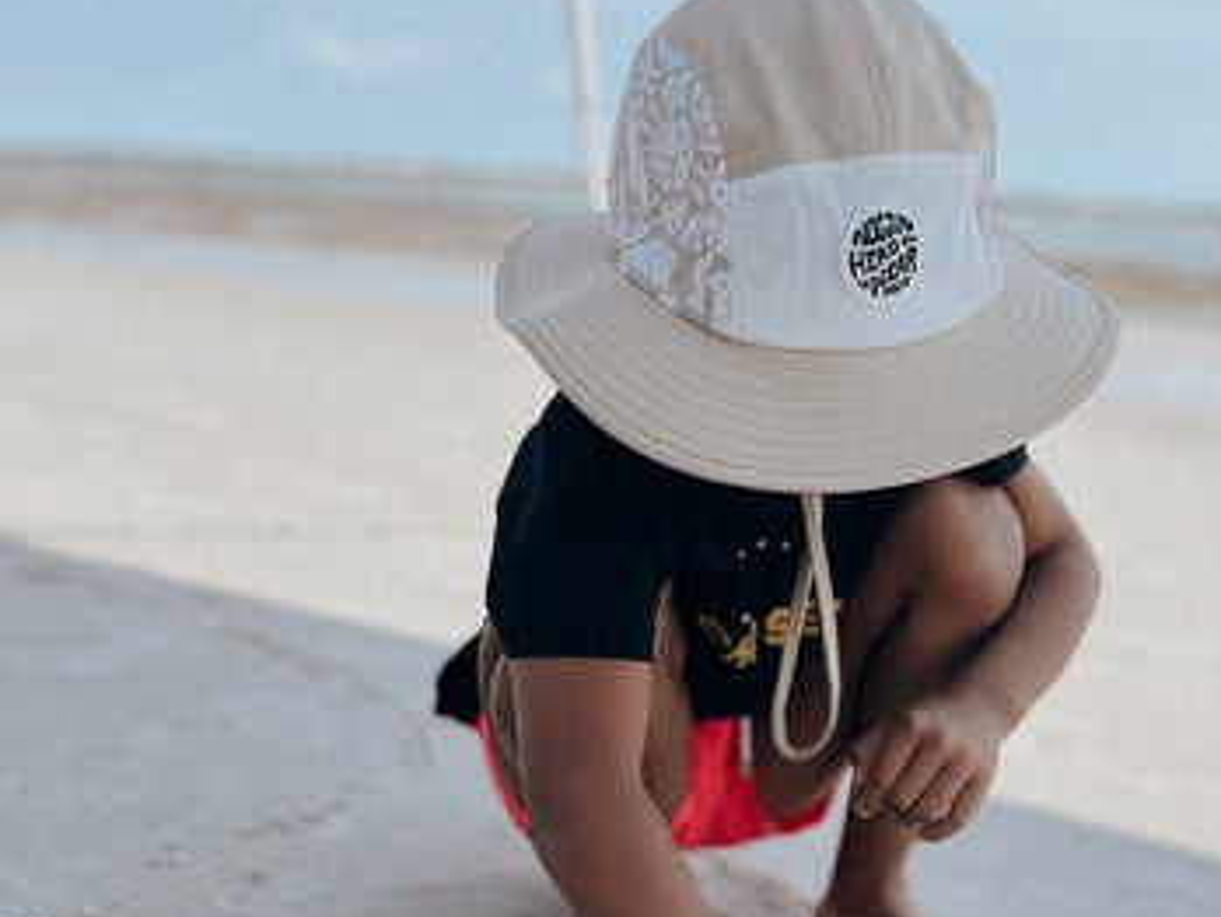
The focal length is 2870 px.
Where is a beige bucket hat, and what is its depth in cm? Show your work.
Pixel: (806, 253)
Edge pixels: (617, 134), (1065, 414)
Size in the image = sqrt((1065 - 617)^2 + (414 - 134)^2) = 528 px
Physical size: about 25.9 cm
Distance from the camera = focal length * physical size / size in the image = 2870 * 25.9 / 528 = 140.8 cm
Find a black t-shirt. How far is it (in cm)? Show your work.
Pixel: (652, 544)
Edge pixels: (491, 558), (1002, 481)
Size in the image = sqrt((1002 - 491)^2 + (558 - 481)^2) = 517 px
Physical size: about 27.0 cm
Distance from the camera = focal length * physical size / size in the image = 2870 * 27.0 / 517 = 149.9 cm
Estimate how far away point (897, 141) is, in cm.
138.1
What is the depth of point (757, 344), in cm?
140.7
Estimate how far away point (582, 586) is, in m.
1.47
